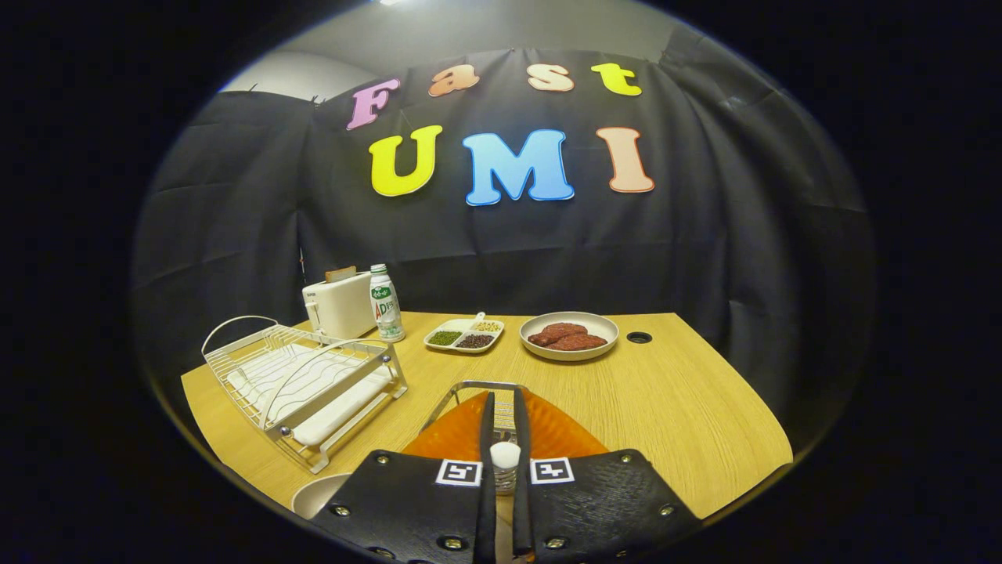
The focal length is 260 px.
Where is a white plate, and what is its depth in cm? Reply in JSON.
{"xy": [600, 326], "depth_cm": 54.8}
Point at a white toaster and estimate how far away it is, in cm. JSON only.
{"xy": [339, 310], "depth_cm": 48.4}
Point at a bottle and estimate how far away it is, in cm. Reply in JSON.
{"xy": [380, 287], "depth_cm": 50.5}
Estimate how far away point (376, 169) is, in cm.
75.2
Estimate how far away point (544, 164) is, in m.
0.73
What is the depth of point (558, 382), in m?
0.38
